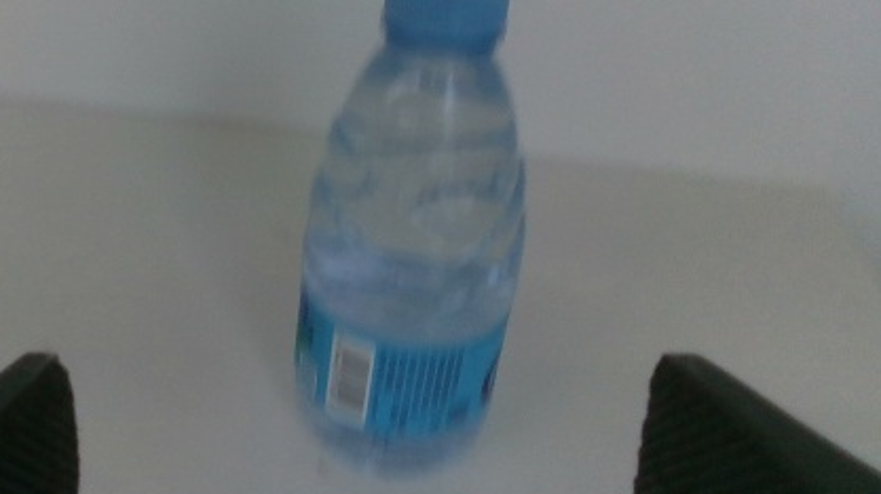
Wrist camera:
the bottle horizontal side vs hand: right
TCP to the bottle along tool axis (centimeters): 13
